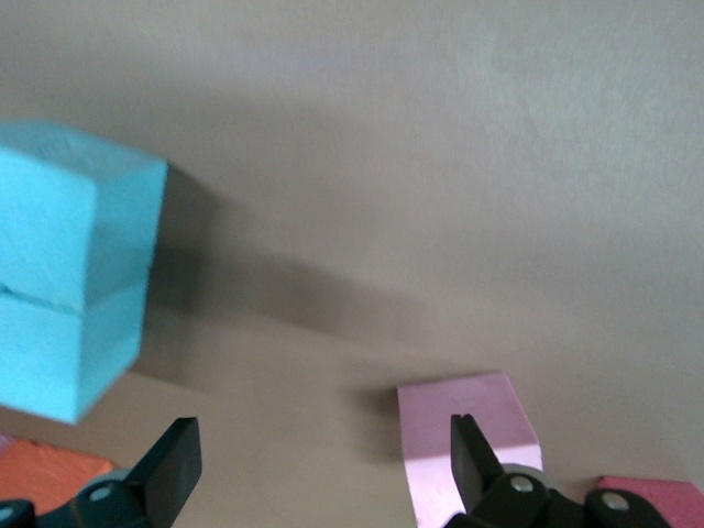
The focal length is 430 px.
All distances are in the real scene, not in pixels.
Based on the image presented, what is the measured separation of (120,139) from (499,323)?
0.22 meters

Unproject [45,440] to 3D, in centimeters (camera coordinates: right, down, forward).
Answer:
(-20.1, 11.4, 27.4)

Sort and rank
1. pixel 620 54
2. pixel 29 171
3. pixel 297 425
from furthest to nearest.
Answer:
1. pixel 297 425
2. pixel 620 54
3. pixel 29 171

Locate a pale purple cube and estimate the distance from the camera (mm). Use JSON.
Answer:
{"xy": [429, 426], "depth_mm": 217}

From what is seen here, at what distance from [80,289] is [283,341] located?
10.6cm

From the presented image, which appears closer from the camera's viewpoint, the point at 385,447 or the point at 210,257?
the point at 210,257

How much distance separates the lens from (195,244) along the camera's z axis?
0.735ft

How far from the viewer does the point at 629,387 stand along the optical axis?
246mm

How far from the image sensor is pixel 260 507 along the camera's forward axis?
28.8 centimetres

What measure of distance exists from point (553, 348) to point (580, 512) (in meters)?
0.15

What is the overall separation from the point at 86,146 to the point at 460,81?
17.2 cm

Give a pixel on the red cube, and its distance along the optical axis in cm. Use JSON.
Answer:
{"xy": [660, 495], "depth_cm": 25.9}

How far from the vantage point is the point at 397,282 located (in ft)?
0.75

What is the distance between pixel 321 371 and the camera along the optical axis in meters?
0.25

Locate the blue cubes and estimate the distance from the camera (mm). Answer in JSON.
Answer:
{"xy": [67, 275], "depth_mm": 169}

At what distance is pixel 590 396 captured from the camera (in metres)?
0.25

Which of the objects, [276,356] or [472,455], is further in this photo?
[276,356]

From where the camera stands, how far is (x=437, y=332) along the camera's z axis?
0.24 metres

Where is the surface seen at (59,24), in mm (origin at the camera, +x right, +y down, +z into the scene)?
(-132, -108, 189)

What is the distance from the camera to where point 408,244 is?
22.1 centimetres
